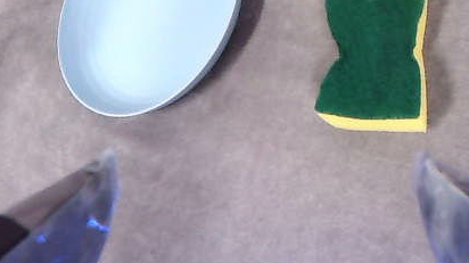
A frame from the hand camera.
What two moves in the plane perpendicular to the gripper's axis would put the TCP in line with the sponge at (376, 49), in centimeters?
Right 6.8 centimeters, down 3.2 centimeters.
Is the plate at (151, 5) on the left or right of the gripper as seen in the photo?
Left.
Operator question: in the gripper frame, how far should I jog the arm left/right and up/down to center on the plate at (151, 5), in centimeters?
Left 10.5 centimeters, down 4.2 centimeters.
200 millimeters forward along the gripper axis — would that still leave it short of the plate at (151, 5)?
Yep.
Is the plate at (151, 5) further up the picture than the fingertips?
Yep.
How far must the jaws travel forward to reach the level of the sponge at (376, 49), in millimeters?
187 millimeters.
